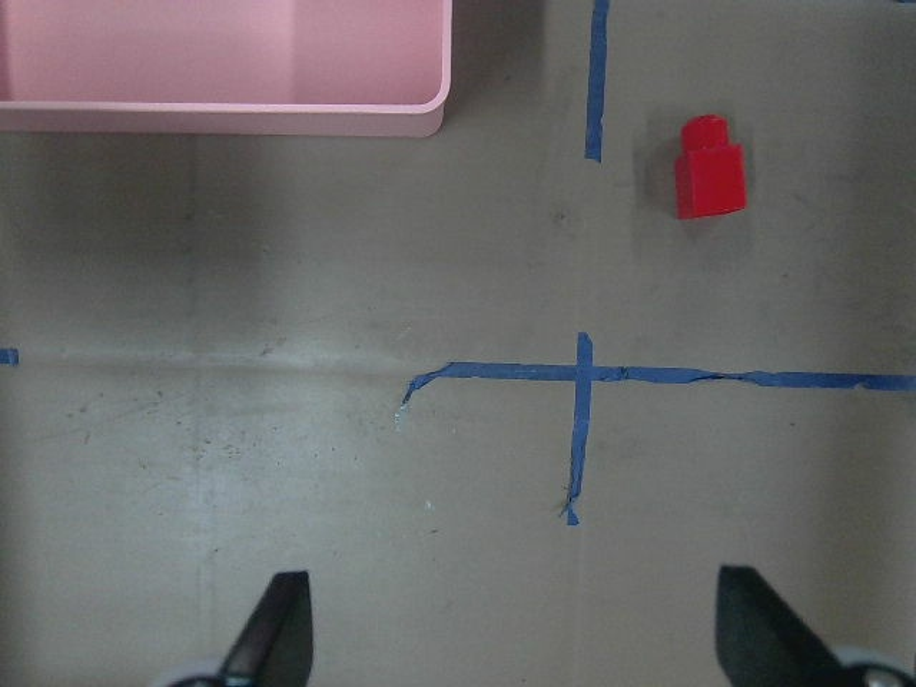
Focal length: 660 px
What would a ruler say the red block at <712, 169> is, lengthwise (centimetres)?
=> ~6.0 cm
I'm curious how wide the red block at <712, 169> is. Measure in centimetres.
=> ~4.1 cm
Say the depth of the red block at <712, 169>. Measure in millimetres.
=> ~385 mm
